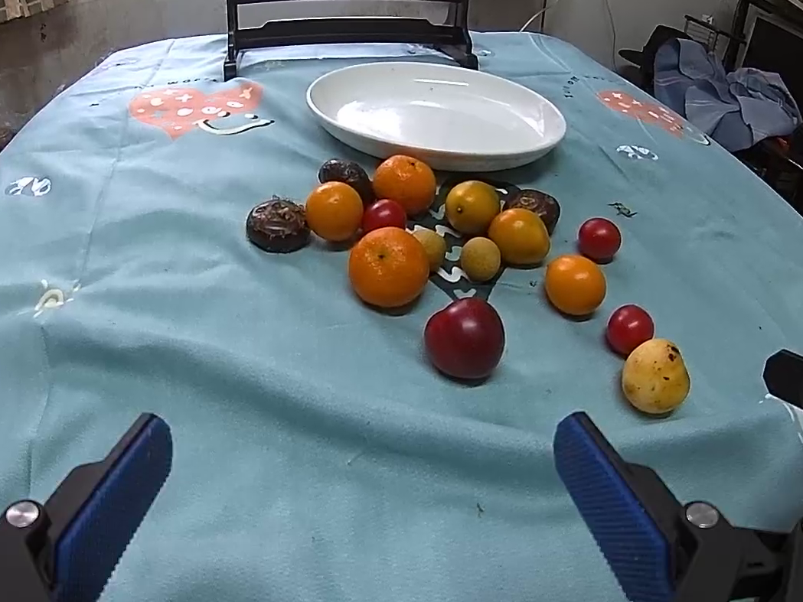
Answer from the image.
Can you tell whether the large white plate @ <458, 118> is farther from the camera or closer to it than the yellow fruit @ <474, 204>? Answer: farther
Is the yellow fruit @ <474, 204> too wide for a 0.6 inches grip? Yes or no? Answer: yes
